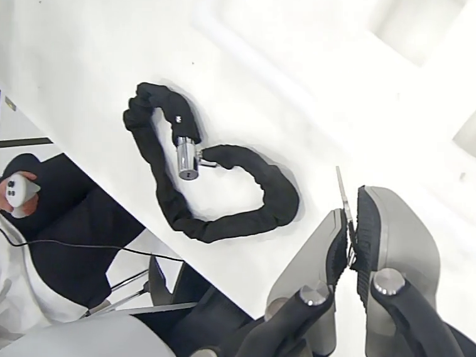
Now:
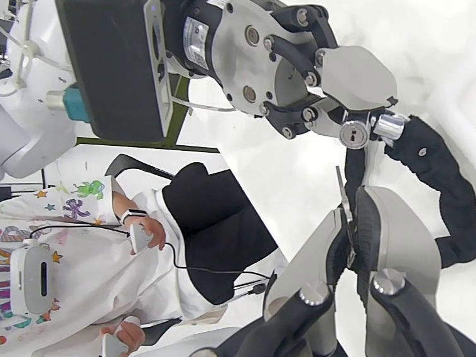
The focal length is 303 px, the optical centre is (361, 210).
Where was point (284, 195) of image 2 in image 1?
[108, 152]
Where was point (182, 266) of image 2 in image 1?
[33, 272]
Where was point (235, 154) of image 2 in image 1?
[47, 123]
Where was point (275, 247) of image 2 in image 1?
[142, 228]
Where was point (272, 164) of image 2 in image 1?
[86, 122]
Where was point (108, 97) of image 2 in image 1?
out of view
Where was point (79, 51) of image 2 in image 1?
out of view
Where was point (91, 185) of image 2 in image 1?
out of view
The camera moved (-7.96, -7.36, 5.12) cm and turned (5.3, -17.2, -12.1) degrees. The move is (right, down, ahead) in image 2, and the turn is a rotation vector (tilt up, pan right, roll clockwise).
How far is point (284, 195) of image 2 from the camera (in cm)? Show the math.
In image 1: (108, 152)
Lens distortion: too large to triangulate
Depth by eye ≈ 44.1 cm
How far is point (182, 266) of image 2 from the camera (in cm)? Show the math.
In image 1: (33, 272)
Lens distortion: too large to triangulate
Depth by eye ≈ 78.5 cm
